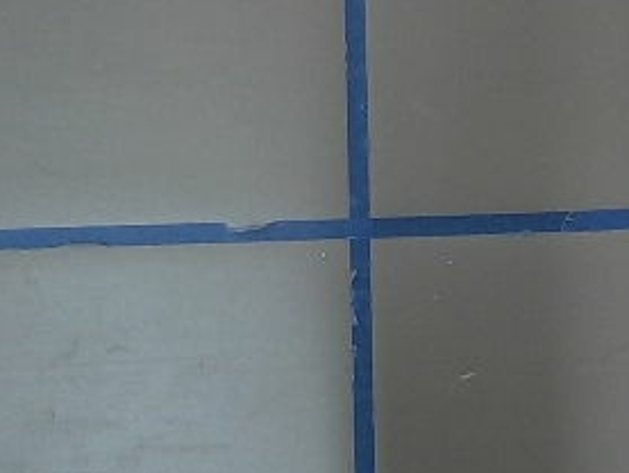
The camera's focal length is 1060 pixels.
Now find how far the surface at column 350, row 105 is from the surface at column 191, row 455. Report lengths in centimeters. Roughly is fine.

distance from the surface at column 191, row 455 to the surface at column 350, row 105 is roughly 18 cm

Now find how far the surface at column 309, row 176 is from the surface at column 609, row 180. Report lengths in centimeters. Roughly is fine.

distance from the surface at column 609, row 180 to the surface at column 309, row 176 is roughly 14 cm

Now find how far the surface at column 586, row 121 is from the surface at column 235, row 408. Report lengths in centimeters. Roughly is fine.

distance from the surface at column 235, row 408 to the surface at column 586, row 121 is roughly 22 cm

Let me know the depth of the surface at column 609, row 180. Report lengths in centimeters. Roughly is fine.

The estimated depth of the surface at column 609, row 180 from the camera is 50 cm.

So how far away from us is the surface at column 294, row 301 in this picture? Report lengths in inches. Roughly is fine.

In camera coordinates, the surface at column 294, row 301 has a depth of 20 in.

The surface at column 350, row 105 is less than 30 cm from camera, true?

no

